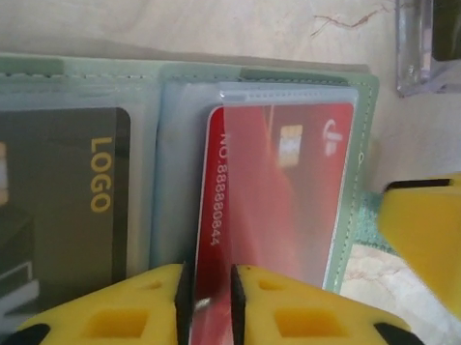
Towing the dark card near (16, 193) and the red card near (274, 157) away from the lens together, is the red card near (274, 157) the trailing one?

no

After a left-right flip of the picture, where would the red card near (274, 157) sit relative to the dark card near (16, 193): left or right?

left

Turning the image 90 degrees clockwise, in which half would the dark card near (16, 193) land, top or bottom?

top

